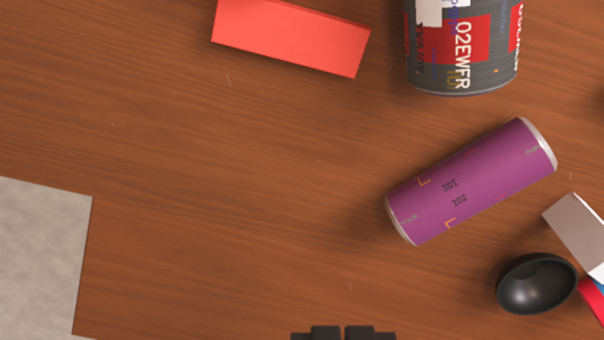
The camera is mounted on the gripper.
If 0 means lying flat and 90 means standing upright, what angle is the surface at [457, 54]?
about 20°

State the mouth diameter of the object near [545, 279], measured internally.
about 74 millimetres

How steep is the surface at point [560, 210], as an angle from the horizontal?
about 90°

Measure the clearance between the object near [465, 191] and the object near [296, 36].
about 105 millimetres

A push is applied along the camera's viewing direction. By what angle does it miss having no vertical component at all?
about 59°

